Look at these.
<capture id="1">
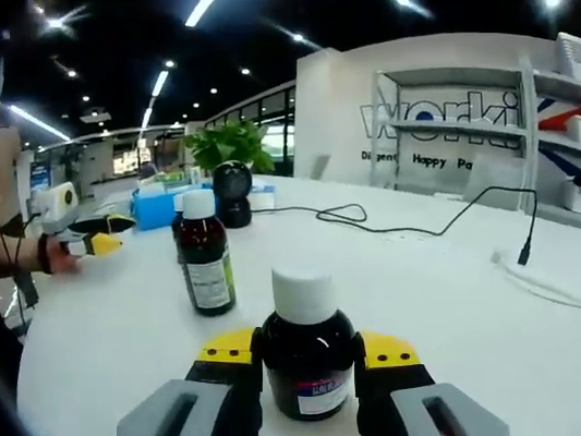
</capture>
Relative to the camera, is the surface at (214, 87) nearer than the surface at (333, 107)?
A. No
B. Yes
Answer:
A. No
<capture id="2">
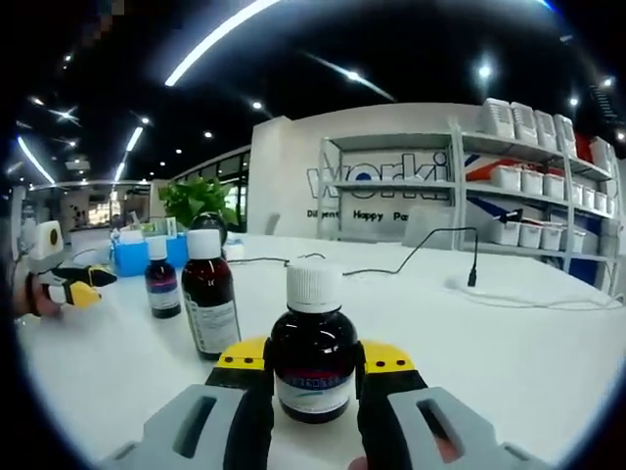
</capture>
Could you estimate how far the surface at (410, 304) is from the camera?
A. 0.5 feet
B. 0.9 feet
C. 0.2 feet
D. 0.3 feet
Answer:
B. 0.9 feet
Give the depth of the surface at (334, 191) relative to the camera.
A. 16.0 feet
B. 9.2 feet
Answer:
B. 9.2 feet
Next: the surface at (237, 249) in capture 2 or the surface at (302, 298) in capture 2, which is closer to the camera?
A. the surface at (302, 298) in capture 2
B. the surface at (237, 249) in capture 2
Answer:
A. the surface at (302, 298) in capture 2
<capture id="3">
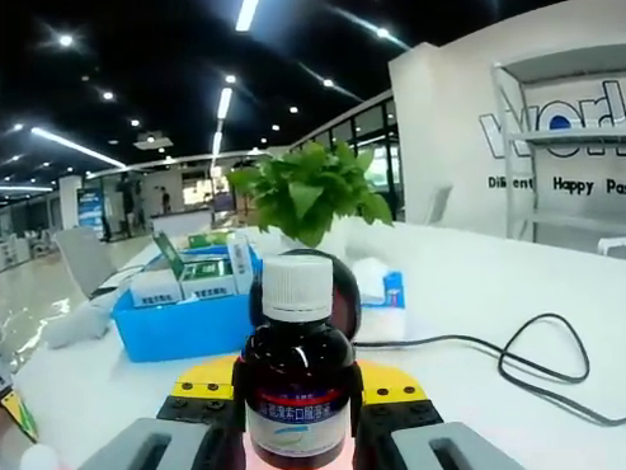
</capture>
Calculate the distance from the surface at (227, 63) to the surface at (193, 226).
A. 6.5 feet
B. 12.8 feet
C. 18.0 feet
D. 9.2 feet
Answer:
D. 9.2 feet
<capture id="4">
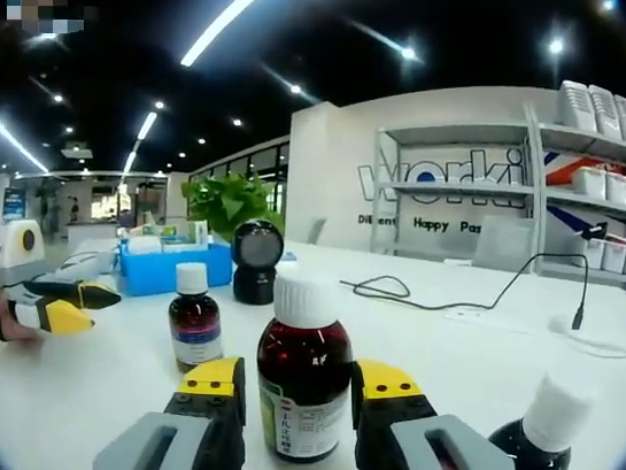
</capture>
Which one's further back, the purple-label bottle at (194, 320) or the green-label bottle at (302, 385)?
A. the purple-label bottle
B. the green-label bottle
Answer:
A. the purple-label bottle
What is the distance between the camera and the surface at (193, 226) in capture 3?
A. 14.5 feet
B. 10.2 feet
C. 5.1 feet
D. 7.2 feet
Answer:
A. 14.5 feet
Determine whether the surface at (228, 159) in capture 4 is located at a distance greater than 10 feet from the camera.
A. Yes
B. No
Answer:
A. Yes
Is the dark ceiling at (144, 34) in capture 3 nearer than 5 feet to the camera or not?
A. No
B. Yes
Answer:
A. No
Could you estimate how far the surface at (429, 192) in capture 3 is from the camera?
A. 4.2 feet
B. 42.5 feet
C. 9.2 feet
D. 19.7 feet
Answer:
C. 9.2 feet
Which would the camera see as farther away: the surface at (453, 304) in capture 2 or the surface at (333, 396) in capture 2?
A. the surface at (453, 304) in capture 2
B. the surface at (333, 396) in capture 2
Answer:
A. the surface at (453, 304) in capture 2
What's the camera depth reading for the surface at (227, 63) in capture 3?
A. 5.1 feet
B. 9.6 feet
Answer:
B. 9.6 feet
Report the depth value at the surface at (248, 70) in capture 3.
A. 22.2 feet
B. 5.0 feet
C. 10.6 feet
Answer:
C. 10.6 feet
